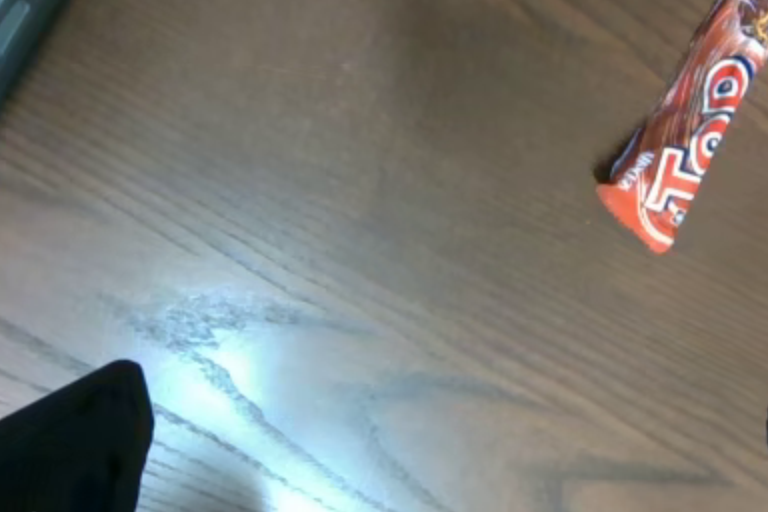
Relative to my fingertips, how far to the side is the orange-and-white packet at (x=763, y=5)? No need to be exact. 0.17 m to the right
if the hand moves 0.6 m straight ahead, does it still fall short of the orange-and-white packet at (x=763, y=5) no
